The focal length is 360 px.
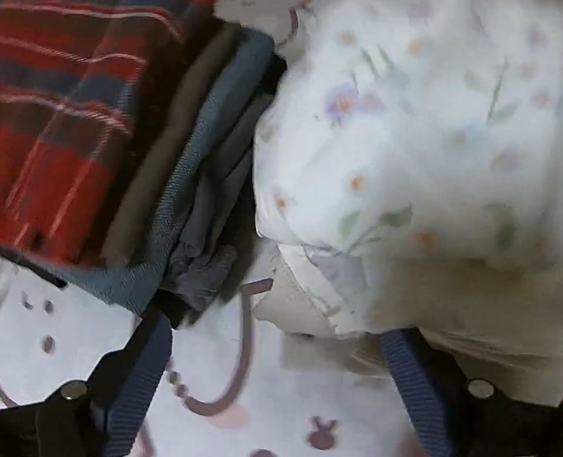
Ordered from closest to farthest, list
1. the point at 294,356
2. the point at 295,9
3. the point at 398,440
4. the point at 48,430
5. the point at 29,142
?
1. the point at 48,430
2. the point at 29,142
3. the point at 398,440
4. the point at 294,356
5. the point at 295,9

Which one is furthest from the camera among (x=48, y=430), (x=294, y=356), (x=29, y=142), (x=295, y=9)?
(x=295, y=9)

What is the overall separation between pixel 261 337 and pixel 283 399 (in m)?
0.061

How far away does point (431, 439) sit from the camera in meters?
0.075

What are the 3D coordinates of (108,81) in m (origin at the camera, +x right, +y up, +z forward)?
(-0.124, 0.106, 0.224)

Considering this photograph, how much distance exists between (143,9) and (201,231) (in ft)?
0.618

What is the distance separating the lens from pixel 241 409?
0.287 meters

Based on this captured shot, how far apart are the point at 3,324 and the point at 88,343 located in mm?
157

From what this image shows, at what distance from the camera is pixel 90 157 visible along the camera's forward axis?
211mm

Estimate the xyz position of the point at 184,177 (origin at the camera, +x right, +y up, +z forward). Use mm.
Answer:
(-68, 35, 246)

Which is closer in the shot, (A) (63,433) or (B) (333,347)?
(A) (63,433)

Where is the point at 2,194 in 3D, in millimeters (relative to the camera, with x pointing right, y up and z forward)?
(-195, 23, 197)

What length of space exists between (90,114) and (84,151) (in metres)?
0.029

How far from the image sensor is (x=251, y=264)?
0.361 metres

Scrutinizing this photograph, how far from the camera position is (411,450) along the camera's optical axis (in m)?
0.243

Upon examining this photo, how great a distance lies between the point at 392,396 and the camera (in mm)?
270

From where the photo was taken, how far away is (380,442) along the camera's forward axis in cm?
25.2

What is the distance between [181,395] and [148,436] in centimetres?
5.5

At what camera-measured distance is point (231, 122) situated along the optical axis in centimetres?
27.4

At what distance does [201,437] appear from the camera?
278 millimetres

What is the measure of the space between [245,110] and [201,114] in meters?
0.040

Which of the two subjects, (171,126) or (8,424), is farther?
(171,126)
